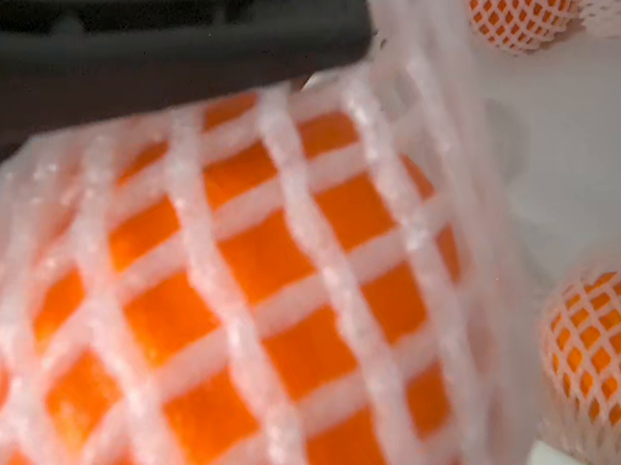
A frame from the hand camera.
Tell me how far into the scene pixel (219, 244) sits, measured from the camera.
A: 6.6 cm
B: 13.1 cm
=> A
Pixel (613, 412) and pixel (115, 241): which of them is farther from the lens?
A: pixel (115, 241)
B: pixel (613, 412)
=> B
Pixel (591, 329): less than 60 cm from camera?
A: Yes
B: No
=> A
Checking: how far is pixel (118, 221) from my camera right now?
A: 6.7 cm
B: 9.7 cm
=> A
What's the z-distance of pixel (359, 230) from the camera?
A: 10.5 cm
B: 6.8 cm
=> B
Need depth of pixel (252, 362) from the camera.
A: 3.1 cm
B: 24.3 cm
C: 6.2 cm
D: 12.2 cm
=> C
